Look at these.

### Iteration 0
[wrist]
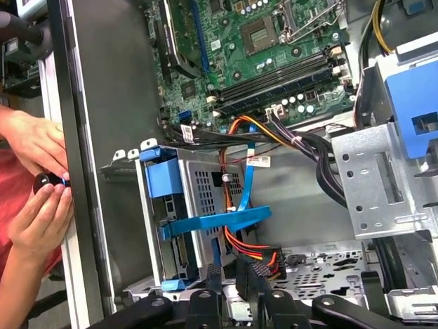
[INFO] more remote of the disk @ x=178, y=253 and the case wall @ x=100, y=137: case wall

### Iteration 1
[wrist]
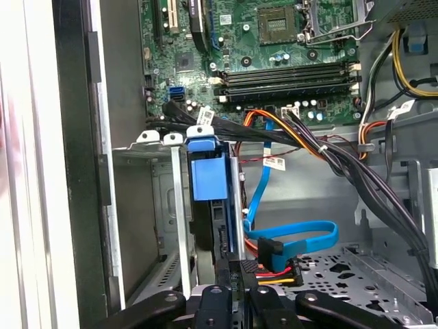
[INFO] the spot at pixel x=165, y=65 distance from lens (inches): 12.5
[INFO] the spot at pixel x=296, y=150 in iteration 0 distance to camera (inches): 13.2

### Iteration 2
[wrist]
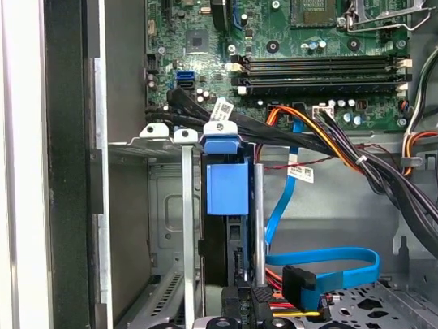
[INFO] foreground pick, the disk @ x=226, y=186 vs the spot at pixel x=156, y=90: disk @ x=226, y=186
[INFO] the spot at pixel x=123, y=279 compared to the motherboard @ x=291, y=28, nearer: spot at pixel x=123, y=279

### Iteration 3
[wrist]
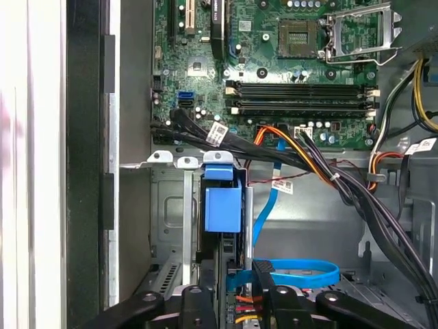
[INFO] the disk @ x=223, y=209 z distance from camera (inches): 6.3
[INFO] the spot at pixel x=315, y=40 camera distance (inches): 11.5
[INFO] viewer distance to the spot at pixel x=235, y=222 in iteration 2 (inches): 6.7
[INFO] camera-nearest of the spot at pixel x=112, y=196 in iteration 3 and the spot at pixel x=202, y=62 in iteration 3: spot at pixel x=112, y=196 in iteration 3
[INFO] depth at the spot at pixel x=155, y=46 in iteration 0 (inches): 16.1
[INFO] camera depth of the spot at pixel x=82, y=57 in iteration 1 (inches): 6.4
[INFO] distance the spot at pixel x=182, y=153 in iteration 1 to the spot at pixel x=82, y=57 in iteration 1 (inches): 3.3
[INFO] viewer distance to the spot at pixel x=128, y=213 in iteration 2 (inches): 9.9
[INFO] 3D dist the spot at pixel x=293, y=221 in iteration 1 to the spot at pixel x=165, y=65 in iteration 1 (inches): 9.5
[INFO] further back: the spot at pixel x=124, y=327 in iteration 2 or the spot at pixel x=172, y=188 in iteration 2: spot at pixel x=172, y=188 in iteration 2
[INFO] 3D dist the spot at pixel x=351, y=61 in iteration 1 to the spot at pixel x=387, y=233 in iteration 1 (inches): 7.4
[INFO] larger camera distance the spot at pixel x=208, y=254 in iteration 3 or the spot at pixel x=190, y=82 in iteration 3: spot at pixel x=190, y=82 in iteration 3
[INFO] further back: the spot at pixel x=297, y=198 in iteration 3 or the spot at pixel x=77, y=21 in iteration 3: spot at pixel x=297, y=198 in iteration 3
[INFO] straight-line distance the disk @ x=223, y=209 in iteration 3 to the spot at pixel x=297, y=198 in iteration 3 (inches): 7.1
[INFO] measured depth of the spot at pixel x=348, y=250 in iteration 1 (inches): 11.5
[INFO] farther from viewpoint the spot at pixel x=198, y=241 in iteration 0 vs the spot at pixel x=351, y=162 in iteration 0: spot at pixel x=198, y=241 in iteration 0
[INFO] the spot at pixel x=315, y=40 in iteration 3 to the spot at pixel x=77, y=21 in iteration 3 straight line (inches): 9.5
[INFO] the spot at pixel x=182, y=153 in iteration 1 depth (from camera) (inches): 7.2
